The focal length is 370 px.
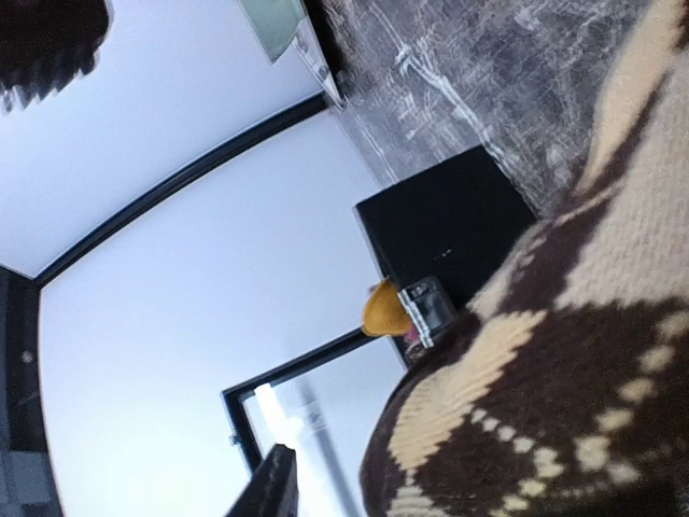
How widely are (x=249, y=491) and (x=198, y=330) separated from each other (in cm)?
60.0

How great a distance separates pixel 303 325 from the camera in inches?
22.70

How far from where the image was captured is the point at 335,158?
69.3 cm

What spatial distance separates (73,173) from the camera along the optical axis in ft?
2.080

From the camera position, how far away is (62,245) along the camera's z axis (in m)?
0.767

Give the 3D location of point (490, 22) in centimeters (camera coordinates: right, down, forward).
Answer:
(5.6, -8.6, 10.7)

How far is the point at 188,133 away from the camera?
2.303 feet

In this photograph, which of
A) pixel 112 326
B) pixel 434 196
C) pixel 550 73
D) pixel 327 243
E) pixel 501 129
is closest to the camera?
pixel 550 73

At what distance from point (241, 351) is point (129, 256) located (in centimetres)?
38.3

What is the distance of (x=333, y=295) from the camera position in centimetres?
58.4

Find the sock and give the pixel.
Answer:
(560, 366)

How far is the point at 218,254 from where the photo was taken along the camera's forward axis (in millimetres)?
678

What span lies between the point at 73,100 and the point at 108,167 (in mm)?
183

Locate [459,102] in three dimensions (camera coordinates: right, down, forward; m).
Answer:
(0.064, -0.081, 0.172)

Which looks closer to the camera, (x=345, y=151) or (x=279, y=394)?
(x=279, y=394)

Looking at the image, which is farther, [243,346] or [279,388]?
[243,346]

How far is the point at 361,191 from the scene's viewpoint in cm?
64.7

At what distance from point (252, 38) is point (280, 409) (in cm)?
61.3
